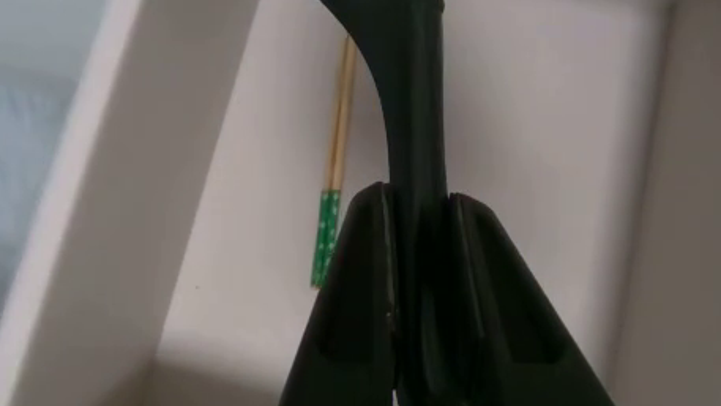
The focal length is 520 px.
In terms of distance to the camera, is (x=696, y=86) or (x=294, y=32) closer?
(x=696, y=86)

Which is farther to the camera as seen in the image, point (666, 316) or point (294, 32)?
point (294, 32)

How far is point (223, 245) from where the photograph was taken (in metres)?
0.401

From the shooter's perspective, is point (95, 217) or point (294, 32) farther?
point (294, 32)

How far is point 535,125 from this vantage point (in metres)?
0.383

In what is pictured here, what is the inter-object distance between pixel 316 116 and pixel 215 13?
10.2 centimetres

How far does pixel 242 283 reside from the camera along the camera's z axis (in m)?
0.393

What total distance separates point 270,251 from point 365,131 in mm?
117

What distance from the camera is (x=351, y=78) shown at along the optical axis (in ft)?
1.332

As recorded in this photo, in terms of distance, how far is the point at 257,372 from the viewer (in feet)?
1.238

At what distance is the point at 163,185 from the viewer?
0.362m

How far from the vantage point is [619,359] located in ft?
1.083

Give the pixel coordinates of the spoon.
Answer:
(409,79)

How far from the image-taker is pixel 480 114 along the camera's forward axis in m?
0.390

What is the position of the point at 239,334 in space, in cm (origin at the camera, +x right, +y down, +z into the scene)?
(-9.0, 9.8, 38.5)

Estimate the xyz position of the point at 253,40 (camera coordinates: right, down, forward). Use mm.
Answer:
(-86, -132, 426)

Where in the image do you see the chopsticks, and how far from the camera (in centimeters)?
(335, 158), 39.8 centimeters

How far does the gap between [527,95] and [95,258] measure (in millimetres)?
315

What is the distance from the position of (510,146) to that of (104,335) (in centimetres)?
30.7
